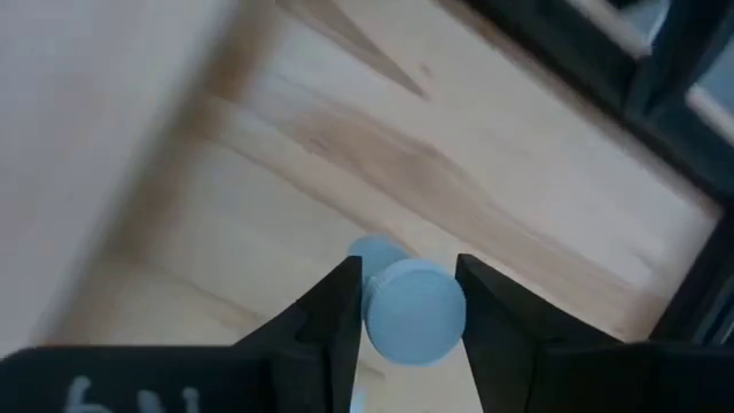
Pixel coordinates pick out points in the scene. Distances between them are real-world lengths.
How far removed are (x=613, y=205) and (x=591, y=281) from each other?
0.044 metres

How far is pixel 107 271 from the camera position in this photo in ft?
0.523

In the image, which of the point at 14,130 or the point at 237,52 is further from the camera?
the point at 237,52

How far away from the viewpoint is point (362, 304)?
0.093 meters

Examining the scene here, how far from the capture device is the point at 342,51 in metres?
0.166

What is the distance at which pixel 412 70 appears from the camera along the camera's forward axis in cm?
17.3

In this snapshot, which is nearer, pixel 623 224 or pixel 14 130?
pixel 14 130

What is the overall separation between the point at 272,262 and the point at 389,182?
0.066 metres

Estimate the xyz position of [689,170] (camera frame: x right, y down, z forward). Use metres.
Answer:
(0.176, -0.021, 0.205)

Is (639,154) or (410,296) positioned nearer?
(410,296)

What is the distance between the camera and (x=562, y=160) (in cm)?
19.5

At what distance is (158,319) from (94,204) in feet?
0.240

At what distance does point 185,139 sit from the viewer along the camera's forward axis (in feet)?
0.520

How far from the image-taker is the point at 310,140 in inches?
6.64

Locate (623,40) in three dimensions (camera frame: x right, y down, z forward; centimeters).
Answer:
(11.8, -7.8, 17.4)

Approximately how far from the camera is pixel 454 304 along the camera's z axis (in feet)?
0.297

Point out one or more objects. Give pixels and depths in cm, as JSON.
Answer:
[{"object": "tabletop", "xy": [436, 172], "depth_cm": 18.3}]

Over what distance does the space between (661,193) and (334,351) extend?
0.225 meters
